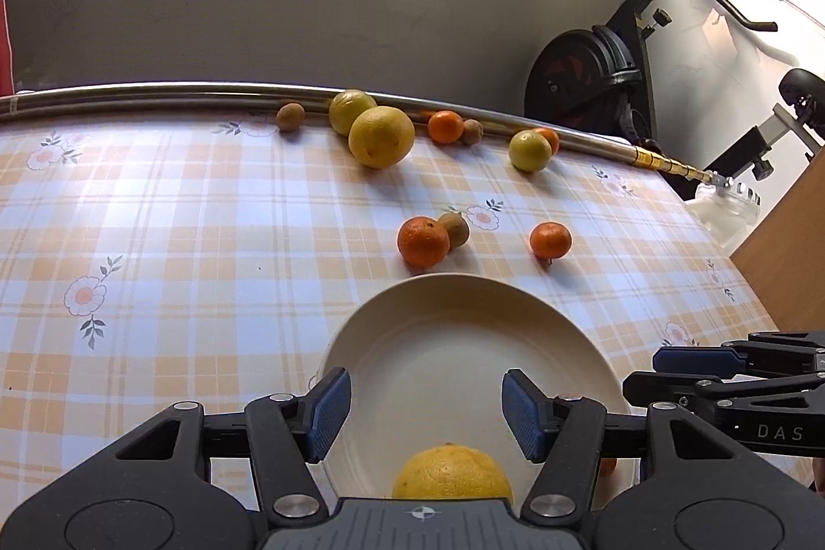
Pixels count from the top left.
The gripper's maximum opening is 20 millimeters. Is the large yellow lemon located at (381,134) too wide to go between the fingers?
1) Yes
2) No
1) Yes
The small brown fruit located at (453,224) won't move. To reach it, does the large yellow lemon located at (381,134) go up or down in the image?
1) down
2) up
1) down
